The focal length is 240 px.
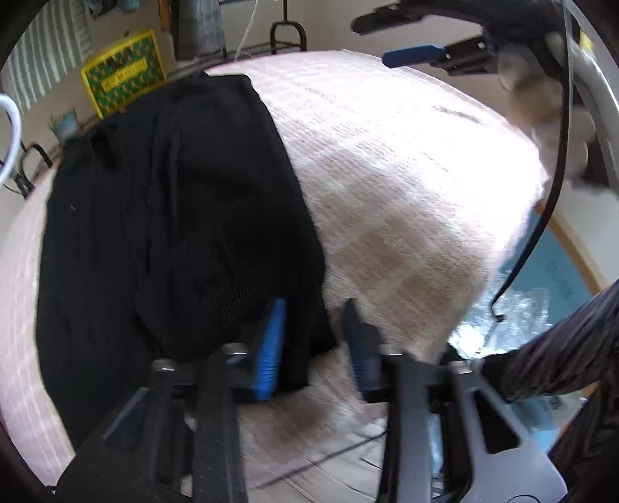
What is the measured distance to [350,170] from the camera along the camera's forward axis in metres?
0.199

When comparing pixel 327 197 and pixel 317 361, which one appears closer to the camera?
pixel 317 361

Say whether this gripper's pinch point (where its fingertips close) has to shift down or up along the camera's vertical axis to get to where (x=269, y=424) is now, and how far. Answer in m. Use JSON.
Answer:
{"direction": "down", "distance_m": 0.057}

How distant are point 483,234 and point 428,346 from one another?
11.5 cm

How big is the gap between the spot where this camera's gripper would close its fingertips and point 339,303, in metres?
0.017

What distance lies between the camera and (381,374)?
0.068 metres

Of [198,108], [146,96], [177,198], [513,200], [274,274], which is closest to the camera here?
[274,274]

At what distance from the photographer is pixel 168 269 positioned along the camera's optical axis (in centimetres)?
13.5

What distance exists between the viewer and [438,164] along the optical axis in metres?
0.211

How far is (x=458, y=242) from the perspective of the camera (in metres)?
0.162

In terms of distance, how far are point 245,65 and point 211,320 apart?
0.528 metres

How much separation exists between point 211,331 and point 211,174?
12.5 centimetres

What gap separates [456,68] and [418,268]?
0.657 feet

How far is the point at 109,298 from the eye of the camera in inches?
4.67

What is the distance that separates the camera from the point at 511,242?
16.4 cm

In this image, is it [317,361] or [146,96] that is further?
[146,96]

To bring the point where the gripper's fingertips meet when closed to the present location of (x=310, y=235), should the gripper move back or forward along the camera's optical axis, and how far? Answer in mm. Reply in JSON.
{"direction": "forward", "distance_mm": 25}

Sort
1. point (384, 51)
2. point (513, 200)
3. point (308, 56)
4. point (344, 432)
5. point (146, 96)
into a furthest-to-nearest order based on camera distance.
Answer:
point (384, 51) > point (308, 56) > point (146, 96) > point (513, 200) > point (344, 432)

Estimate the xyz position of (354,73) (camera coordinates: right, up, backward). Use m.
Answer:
(0.080, 0.320, -0.353)

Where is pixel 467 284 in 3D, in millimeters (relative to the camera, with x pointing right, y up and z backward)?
(112, -27, -143)

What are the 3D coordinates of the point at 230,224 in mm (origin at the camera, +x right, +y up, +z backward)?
(-54, 15, -156)

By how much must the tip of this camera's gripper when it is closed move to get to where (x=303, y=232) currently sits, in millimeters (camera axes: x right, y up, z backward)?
(-5, 44, -26)

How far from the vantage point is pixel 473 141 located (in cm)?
24.7

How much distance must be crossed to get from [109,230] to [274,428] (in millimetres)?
194

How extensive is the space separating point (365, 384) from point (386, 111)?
0.305 m

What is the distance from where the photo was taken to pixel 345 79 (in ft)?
1.068

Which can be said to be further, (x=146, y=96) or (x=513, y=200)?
(x=146, y=96)
